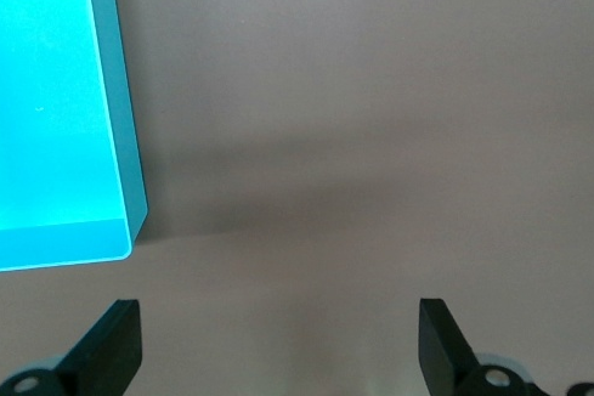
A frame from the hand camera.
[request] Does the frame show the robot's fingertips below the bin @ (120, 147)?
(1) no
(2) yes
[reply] (2)
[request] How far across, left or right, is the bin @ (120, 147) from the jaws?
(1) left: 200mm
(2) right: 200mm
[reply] (1)
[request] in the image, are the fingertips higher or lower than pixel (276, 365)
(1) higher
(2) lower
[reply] (1)
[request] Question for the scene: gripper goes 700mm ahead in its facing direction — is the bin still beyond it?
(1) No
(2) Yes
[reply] (1)
